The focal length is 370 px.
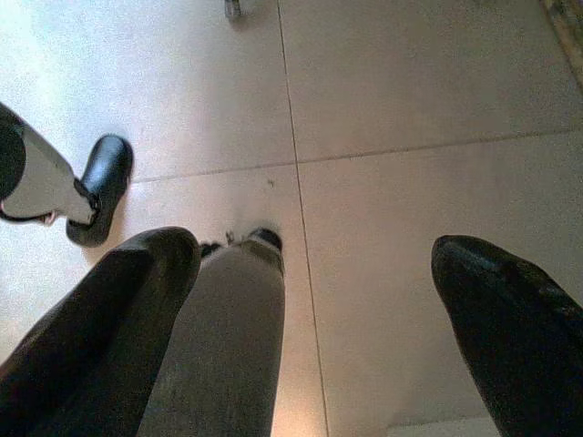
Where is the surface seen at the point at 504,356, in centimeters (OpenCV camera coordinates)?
(4.1, 2.8, 7.1)

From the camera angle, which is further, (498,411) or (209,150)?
(209,150)

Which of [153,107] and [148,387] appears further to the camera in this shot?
[153,107]

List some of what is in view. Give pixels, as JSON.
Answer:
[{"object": "pale tiled floor", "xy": [401, 108]}]

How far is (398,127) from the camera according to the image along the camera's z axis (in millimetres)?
605

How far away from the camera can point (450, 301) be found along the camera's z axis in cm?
9.1

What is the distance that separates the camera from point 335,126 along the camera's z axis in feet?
1.982

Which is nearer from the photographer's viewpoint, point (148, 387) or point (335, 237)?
point (148, 387)

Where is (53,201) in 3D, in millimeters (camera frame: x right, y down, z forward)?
(-276, -15, 425)

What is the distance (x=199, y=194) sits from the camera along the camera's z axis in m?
0.612

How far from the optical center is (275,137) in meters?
0.606

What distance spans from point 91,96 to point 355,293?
0.550m

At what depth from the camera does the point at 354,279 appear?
0.626 m

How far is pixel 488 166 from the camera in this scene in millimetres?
615

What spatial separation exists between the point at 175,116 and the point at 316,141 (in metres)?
0.236

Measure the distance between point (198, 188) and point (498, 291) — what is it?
22.74 inches

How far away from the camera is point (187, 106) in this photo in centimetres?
60.5

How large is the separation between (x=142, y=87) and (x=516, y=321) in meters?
0.651
